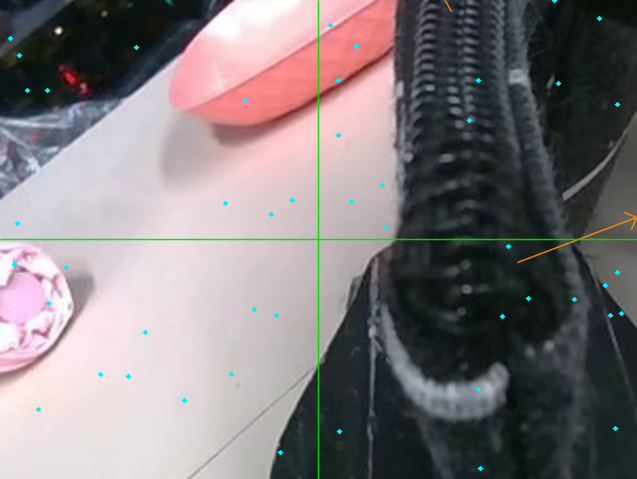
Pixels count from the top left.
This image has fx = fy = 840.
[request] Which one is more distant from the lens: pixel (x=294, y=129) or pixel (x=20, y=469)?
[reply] Pixel (x=294, y=129).
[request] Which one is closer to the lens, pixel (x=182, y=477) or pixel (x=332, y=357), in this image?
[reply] Pixel (x=332, y=357).
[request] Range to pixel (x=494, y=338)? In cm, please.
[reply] 5.4 centimeters.
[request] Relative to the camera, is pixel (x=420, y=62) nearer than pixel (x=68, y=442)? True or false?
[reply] True.
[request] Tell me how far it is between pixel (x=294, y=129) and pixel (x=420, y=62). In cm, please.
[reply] 31.9 centimeters.
